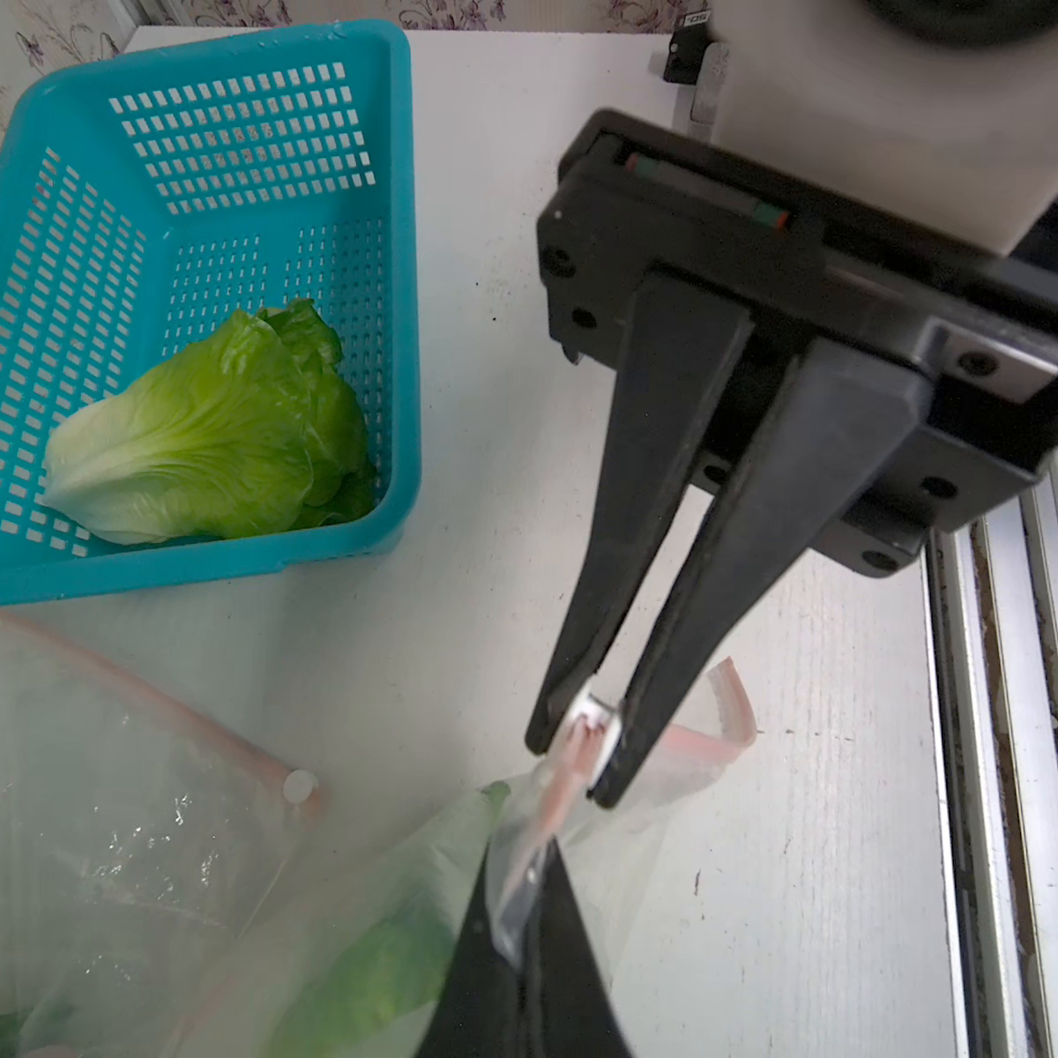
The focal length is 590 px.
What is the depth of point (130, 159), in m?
0.437
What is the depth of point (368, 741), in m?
0.333
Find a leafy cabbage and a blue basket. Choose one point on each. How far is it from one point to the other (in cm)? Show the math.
Leafy cabbage: pixel (227, 450), depth ≈ 30.6 cm
Blue basket: pixel (204, 174), depth ≈ 45.1 cm
Offset across the image ≈ 23.2 cm
Depth offset = 45.1 - 30.6 = 14.5 cm
Total distance = √(offset across the image² + depth offset²) = √(23.2² + 14.5²) = 27.4 cm
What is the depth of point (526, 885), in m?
0.078
